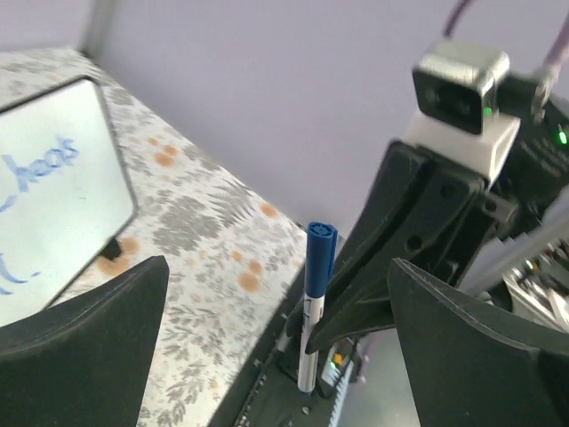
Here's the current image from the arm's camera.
- the surface at (260, 327) observed depth (inches): 23.7
- the surface at (169, 24) observed depth (inches): 32.5
- the surface at (216, 142) observed depth (inches): 35.9
- the surface at (252, 33) observed depth (inches): 30.5
- the surface at (66, 403) observed depth (inches): 3.1
- the surface at (317, 175) observed depth (inches): 33.9
- point-to-point distance the surface at (66, 403)–the surface at (216, 142) (inches): 34.1
- Euclidean distance the surface at (252, 33) to the surface at (214, 384) (inches): 25.7
